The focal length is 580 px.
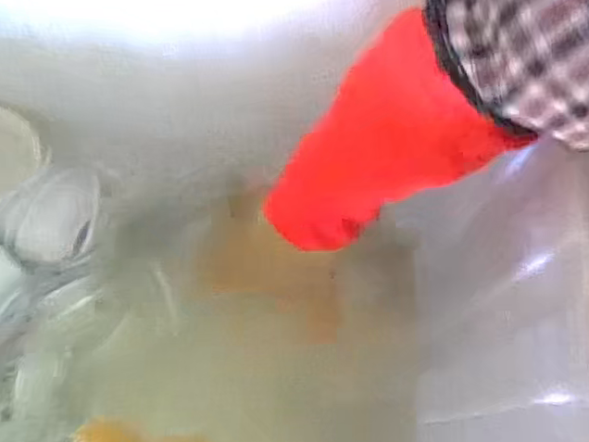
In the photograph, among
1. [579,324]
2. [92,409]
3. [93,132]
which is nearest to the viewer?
[579,324]

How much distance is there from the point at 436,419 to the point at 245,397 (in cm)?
19.3

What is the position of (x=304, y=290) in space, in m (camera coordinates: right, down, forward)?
(0.011, 0.076, 0.633)

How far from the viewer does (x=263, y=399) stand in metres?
0.59

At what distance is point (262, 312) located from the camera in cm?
62.8

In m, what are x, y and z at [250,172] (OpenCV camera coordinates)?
(-0.049, -0.053, 0.648)

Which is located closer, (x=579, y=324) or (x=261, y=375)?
(x=579, y=324)

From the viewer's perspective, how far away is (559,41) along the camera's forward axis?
222 millimetres

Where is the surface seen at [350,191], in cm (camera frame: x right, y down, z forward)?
(3.7, -1.9, 38.1)

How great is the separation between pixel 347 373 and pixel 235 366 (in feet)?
0.38

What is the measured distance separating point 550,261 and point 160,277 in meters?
0.42

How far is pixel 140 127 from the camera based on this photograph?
0.65 m

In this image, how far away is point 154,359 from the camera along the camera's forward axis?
60.2 cm

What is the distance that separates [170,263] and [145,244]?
3.4 centimetres

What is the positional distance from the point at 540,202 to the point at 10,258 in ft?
1.61

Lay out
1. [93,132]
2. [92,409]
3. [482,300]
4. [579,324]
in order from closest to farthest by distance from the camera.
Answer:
[579,324], [482,300], [92,409], [93,132]

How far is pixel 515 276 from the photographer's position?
37.8 centimetres

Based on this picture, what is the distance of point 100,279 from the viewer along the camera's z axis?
2.030ft

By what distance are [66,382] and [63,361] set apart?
20 millimetres

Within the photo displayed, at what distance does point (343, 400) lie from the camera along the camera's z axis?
585 mm

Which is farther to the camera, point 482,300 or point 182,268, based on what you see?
point 182,268

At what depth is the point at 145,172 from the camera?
638 mm
